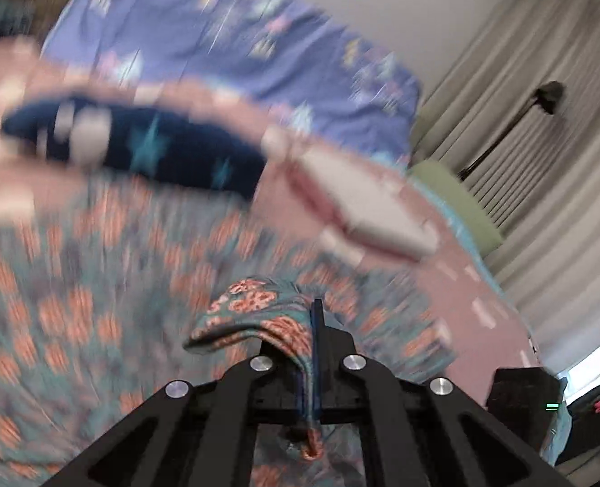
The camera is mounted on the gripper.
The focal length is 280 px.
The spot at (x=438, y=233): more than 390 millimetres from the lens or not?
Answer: Yes
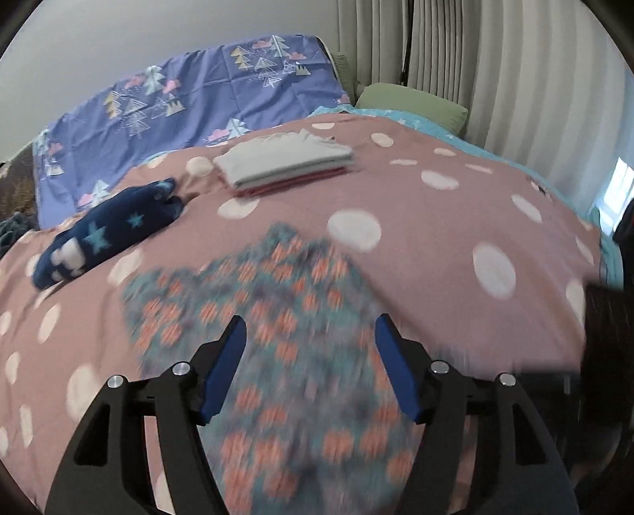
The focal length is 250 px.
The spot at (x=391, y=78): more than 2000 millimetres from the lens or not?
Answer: No
